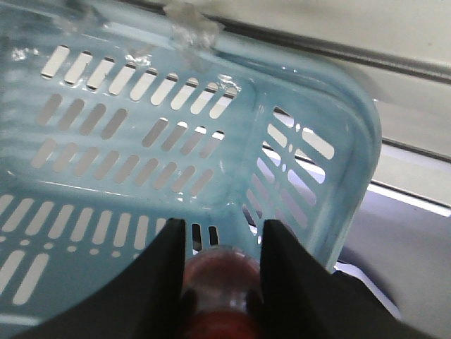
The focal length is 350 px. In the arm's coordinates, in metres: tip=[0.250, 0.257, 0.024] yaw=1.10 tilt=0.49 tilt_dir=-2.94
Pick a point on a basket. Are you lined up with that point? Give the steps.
Basket: at (122, 139)
Spot straight below the gripper: (224, 244)
Offset right in the image ≈ -0.134 m
Offset up in the image ≈ 0.045 m
Image right, in the arm's axes = (cos(yaw), sin(yaw)) = (cos(1.10), sin(1.10)) = (0.454, 0.891)
Image up, in the arm's axes = (-sin(yaw), cos(yaw)) = (-0.891, 0.454)
Move = offset right · image right + offset up · image up = -0.134 · (0.454, 0.891) + 0.045 · (-0.891, 0.454) = (-0.101, -0.099) m
New position = tip + move = (0.250, 0.257) + (-0.101, -0.099) = (0.149, 0.158) m
Distance to move = √((-0.101)² + (-0.099)²) = 0.141 m
Lined up (within 0.02 m)? 0.141 ≥ 0.02, so no
